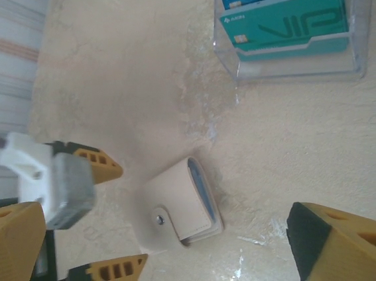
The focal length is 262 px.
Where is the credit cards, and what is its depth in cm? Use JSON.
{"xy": [285, 10], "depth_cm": 18.9}
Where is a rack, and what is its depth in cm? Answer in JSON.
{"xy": [299, 68], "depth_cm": 21.9}
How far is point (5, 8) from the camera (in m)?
0.656
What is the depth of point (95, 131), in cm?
42.8
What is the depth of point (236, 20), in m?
0.216
